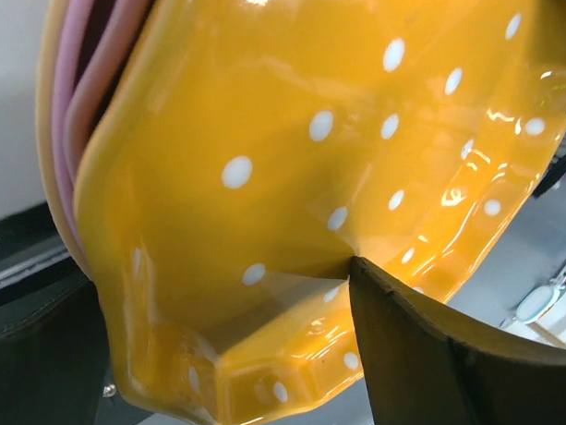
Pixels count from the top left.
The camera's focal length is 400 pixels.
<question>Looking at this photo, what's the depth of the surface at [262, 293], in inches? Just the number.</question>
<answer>5.0</answer>
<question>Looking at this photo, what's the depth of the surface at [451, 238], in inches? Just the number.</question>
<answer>7.2</answer>
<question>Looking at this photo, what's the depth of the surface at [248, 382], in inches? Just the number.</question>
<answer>5.5</answer>
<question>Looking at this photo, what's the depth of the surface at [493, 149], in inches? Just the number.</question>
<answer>6.7</answer>
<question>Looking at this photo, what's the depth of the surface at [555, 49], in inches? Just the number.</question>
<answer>5.9</answer>
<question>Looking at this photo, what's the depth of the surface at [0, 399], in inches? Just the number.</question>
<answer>2.7</answer>
